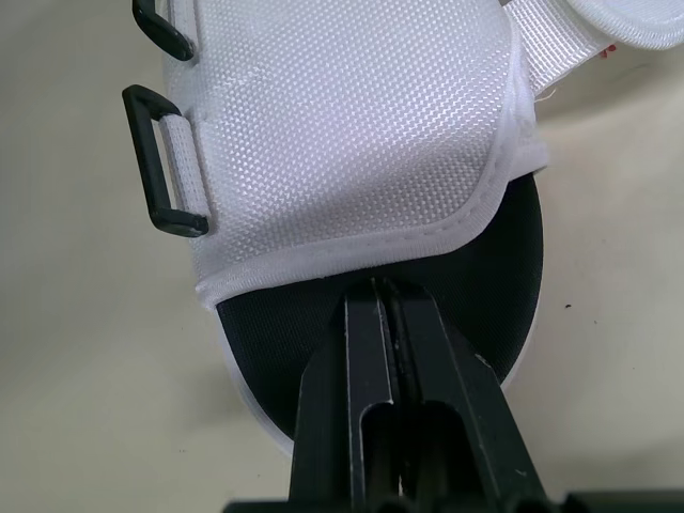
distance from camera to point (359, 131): 9.3 centimeters.
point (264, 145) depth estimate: 9.7 centimeters.
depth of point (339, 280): 10.1 centimeters.
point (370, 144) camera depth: 9.2 centimeters.
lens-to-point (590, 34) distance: 10.2 centimeters.
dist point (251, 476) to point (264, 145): 8.1 centimeters.
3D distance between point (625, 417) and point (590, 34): 9.6 centimeters.
